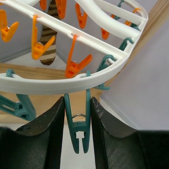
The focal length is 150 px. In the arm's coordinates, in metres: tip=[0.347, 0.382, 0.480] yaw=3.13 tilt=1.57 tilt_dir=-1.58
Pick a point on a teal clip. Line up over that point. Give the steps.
Teal clip: at (78, 127)
Spot straight below the gripper: (77, 99)
Error right in the image ≈ 0.001 m
Error up in the image ≈ -0.027 m
Image right, in the arm's axes = (cos(yaw), sin(yaw)) = (cos(3.13), sin(3.13)) = (-1.000, 0.012)
Image up, in the arm's axes = (-sin(yaw), cos(yaw)) = (-0.012, -1.000)
Move = error right × image right + error up × image up = 0.001 × (-1.000, 0.012) + (-0.027) × (-0.012, -1.000) = (-0.001, 0.027) m
New position = tip + move = (0.347, 0.382) + (-0.001, 0.027) = (0.346, 0.409) m
Distance to move = √((-0.001)² + 0.027²) = 0.027 m
Lined up before moving (within 0.02 m)? 0.027 ≥ 0.02, so no
